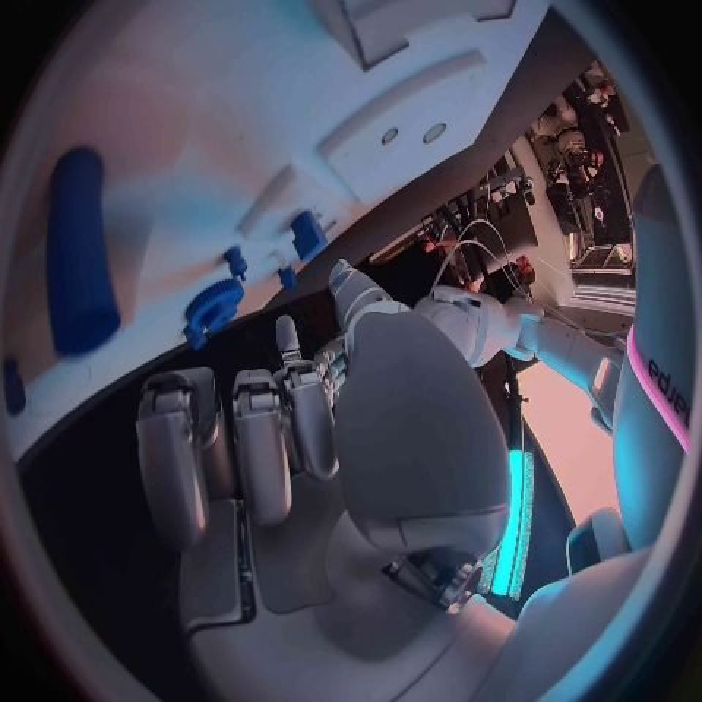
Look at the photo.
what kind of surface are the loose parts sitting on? a white tabletop or panel
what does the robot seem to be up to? handling or assembling small parts
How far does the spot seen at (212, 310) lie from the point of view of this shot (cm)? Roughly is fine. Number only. 17
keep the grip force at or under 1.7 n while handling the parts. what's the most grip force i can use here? you can use up to 1.7 n of grip force.
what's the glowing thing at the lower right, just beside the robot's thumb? a cyan light strip
